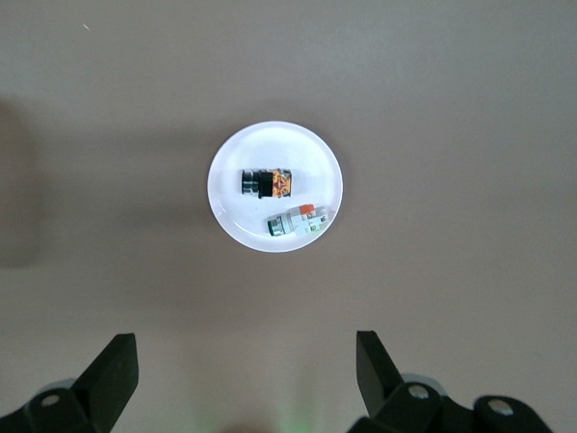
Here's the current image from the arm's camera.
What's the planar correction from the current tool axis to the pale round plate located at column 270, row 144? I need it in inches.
It's 0.5 inches to the right and 3.9 inches up in the gripper's frame.
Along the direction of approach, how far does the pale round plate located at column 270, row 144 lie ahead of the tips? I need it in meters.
0.357 meters forward.
